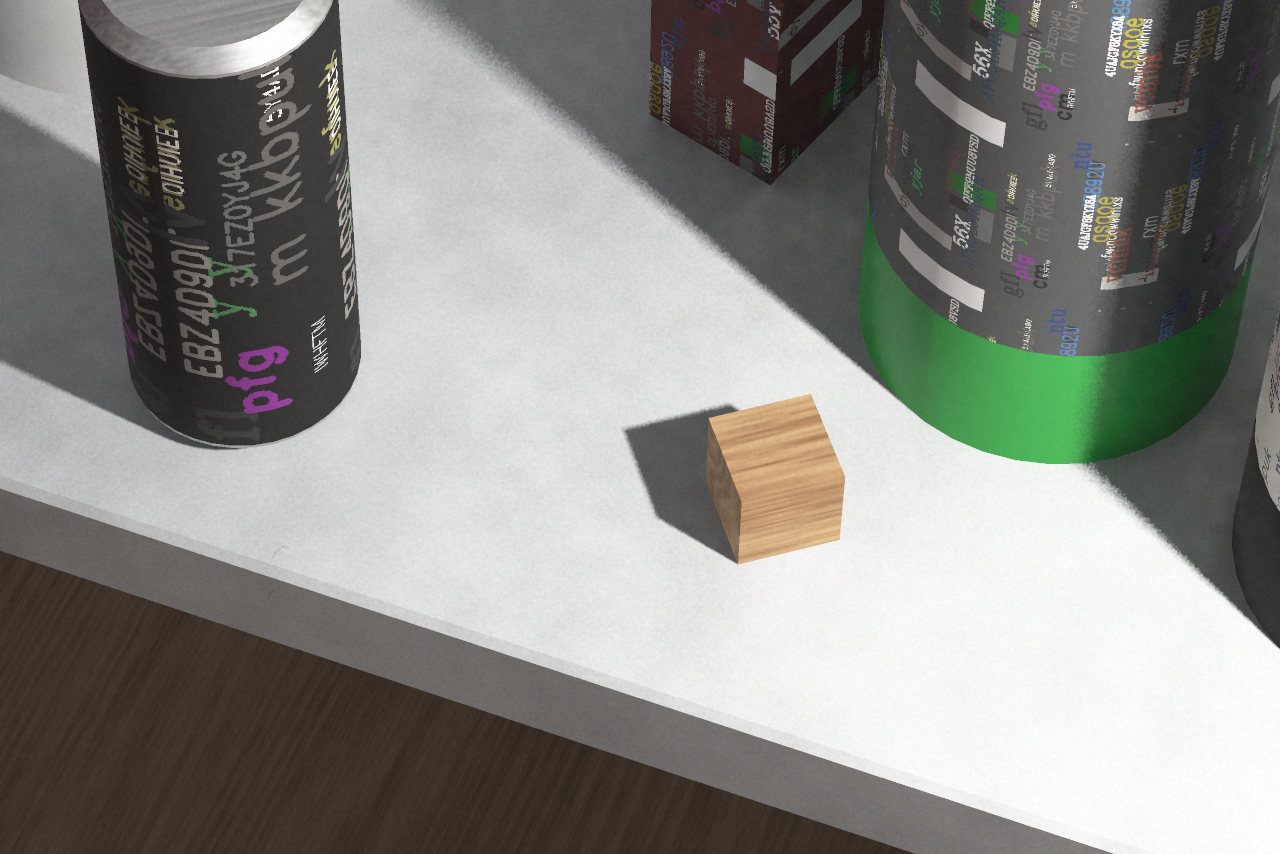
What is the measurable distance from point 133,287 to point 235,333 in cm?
2.5

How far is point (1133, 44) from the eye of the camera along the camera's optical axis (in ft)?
2.728

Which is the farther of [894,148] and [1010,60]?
[894,148]

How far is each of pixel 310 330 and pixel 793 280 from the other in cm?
12.4

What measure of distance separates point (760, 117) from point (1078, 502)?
120mm

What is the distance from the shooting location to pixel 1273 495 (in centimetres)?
88.9

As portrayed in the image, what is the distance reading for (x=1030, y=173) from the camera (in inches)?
34.15

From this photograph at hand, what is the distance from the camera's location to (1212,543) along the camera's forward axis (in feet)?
3.059

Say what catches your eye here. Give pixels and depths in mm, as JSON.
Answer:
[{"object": "can", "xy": [228, 210], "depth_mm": 873}]

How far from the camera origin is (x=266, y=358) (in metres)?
0.915

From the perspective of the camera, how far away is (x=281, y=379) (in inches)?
36.33

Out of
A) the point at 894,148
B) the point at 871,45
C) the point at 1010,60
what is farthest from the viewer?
the point at 871,45

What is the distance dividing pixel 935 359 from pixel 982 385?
12mm

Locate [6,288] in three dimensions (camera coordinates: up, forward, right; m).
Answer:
(0.032, 0.971, -0.147)

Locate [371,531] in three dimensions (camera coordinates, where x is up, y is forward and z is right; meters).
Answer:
(-0.023, 0.931, -0.060)

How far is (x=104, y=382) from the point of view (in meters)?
0.955

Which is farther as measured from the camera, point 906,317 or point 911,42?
point 906,317

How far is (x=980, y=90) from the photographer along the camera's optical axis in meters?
0.856
